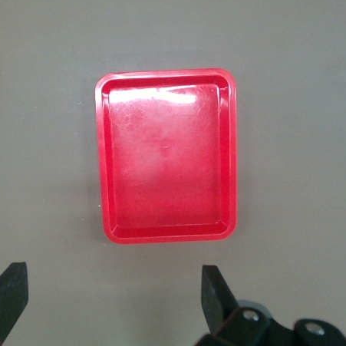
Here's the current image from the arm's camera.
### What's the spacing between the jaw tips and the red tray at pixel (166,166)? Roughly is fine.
45 cm.

